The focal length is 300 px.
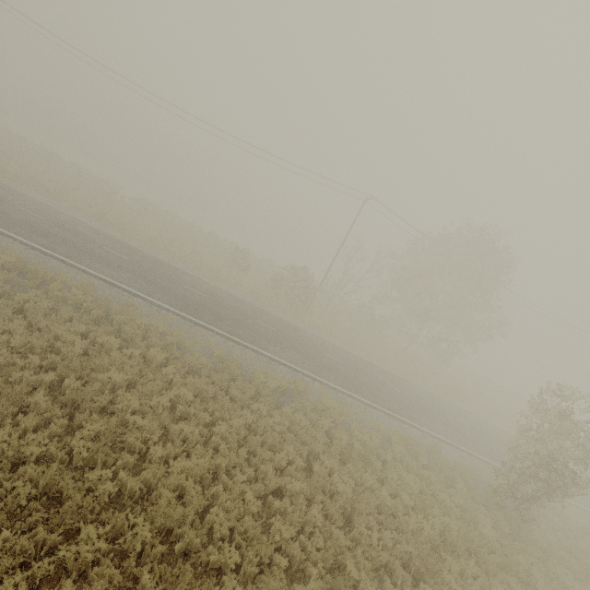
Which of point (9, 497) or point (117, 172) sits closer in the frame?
point (9, 497)

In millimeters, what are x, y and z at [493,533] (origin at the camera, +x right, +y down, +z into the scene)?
(7161, 8589, 10633)

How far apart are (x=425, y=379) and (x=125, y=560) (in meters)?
25.8

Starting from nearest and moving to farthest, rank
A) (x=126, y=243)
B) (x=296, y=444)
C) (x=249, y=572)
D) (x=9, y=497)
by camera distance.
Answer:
1. (x=9, y=497)
2. (x=249, y=572)
3. (x=296, y=444)
4. (x=126, y=243)

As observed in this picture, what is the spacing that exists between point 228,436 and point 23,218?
53.8ft

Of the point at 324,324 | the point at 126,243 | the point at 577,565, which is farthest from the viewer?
the point at 324,324

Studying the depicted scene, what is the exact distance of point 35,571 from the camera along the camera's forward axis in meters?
4.54

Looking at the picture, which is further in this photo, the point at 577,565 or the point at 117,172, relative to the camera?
the point at 117,172

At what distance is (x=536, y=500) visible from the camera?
39.1 ft

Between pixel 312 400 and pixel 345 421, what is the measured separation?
1.79 m

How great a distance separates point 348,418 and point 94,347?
10.6 meters

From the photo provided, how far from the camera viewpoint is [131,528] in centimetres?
588

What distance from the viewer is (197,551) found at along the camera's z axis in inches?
239

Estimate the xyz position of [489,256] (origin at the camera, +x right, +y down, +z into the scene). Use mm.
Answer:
(16538, -3260, 25141)

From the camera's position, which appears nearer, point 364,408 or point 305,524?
point 305,524

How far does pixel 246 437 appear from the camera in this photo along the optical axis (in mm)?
9648

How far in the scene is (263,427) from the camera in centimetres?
971

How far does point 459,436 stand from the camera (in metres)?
17.8

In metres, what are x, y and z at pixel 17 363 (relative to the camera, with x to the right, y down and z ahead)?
(-7.25, 1.79, 7.70)

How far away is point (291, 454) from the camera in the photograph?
375 inches
